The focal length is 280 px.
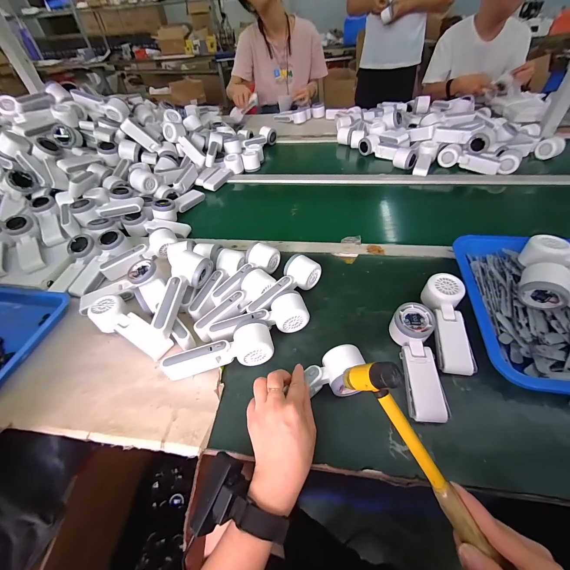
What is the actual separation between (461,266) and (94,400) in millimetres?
674

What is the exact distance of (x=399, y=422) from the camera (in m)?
0.266

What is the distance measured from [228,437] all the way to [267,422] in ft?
0.430

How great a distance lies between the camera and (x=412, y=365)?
0.403 m

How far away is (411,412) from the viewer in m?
0.374

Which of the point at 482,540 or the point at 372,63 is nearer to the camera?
the point at 482,540

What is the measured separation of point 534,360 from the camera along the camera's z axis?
401mm

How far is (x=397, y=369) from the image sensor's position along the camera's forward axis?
0.806ft

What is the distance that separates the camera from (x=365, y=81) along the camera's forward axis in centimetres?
195.5

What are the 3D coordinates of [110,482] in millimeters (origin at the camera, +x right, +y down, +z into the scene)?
(-455, 513, 721)

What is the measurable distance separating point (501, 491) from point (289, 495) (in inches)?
9.79

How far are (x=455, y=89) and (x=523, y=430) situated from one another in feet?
5.379

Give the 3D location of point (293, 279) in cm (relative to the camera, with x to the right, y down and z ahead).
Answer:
(1.5, -1.0, 52.8)

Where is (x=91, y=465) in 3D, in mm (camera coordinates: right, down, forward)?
(-477, 444, 683)

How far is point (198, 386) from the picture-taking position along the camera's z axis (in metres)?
0.427

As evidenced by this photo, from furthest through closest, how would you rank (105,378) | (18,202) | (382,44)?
(382,44)
(18,202)
(105,378)

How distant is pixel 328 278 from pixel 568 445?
406mm

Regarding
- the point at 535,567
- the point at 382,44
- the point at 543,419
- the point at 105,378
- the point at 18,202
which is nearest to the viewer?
the point at 535,567

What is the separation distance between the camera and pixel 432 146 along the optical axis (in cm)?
89.3

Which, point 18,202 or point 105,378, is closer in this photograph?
point 105,378

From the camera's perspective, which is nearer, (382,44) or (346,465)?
(346,465)

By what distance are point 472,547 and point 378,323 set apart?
29.1 cm

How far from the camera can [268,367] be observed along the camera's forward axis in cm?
44.6
